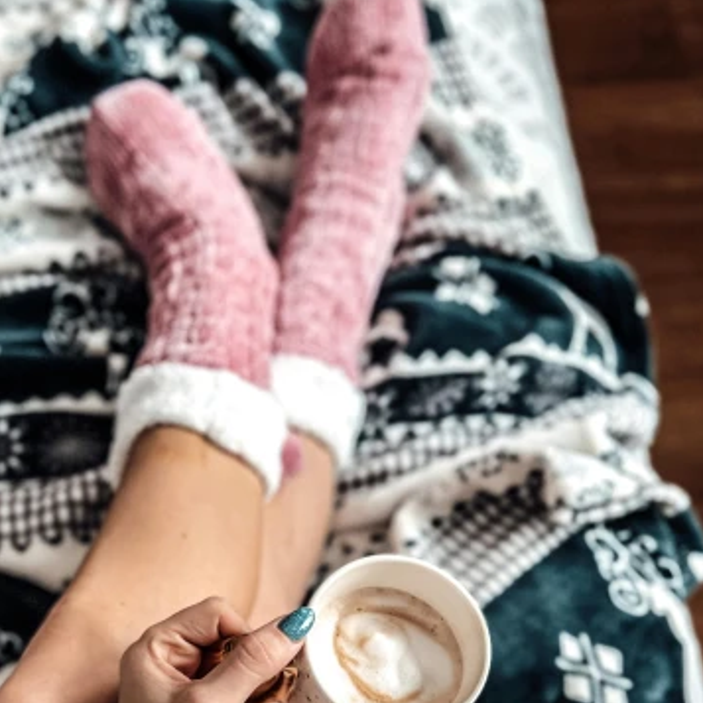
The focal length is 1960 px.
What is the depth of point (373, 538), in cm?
132.2
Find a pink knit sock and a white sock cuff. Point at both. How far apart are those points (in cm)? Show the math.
Pink knit sock: at (345, 197), depth ≈ 137.0 cm
White sock cuff: at (201, 414), depth ≈ 120.5 cm
Offset across the image ≈ 19.3 cm
Depth offset = 137.0 − 120.5 = 16.5 cm
Total distance = √(offset across the image² + depth offset²) = √(19.3² + 16.5²) = 25.4 cm
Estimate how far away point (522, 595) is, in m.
1.256
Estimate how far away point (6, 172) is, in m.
1.418
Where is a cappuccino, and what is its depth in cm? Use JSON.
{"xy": [386, 656], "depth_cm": 96.0}
